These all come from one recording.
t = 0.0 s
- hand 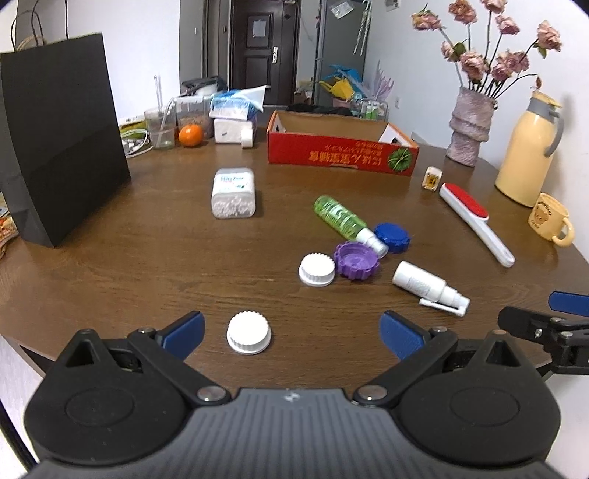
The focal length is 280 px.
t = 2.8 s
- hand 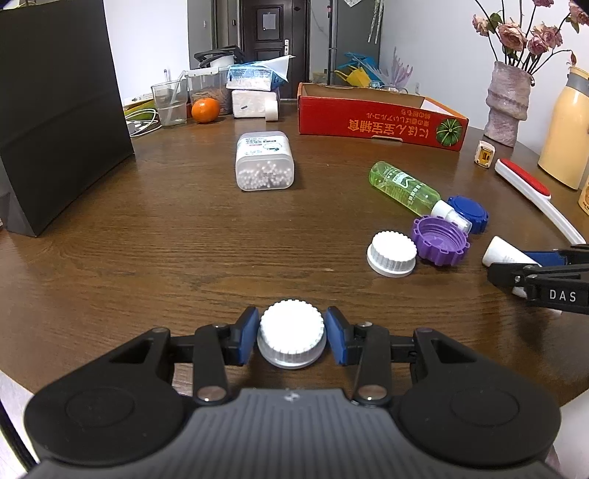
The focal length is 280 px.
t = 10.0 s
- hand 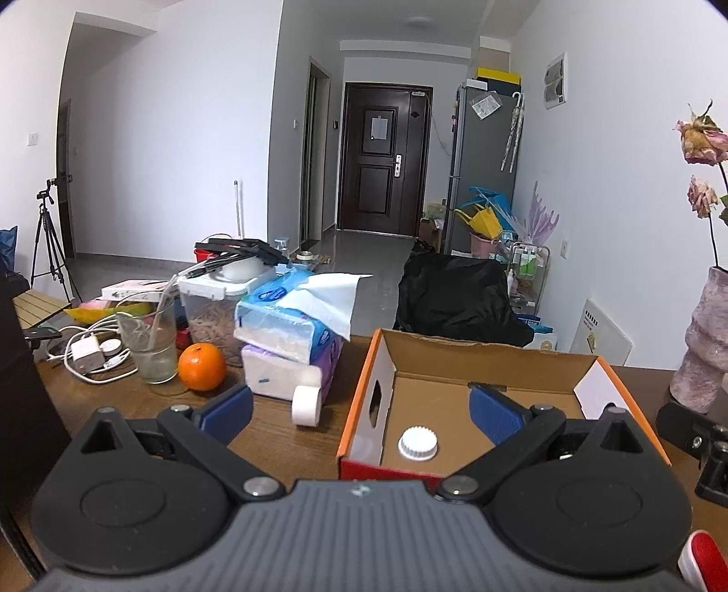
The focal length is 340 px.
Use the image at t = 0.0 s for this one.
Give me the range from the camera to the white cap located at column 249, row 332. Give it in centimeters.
roughly 23.7 centimeters

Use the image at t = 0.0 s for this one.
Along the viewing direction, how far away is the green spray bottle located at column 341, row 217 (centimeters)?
roughly 37.1 centimeters

